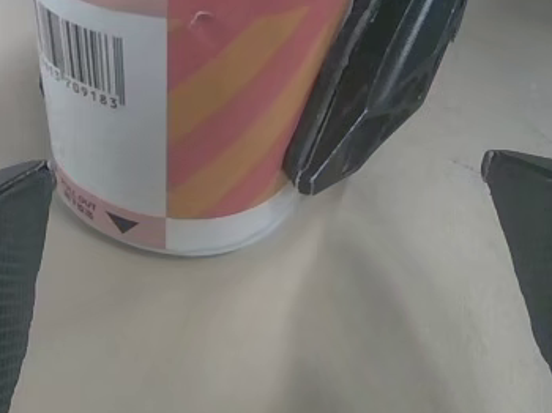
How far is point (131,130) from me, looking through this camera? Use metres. 0.110 metres
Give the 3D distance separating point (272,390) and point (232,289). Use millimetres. 24 millimetres
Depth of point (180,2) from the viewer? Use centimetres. 9.2 centimetres
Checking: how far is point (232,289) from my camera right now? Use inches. 5.2 inches
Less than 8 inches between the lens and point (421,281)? yes
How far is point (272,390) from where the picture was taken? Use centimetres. 11.6 centimetres
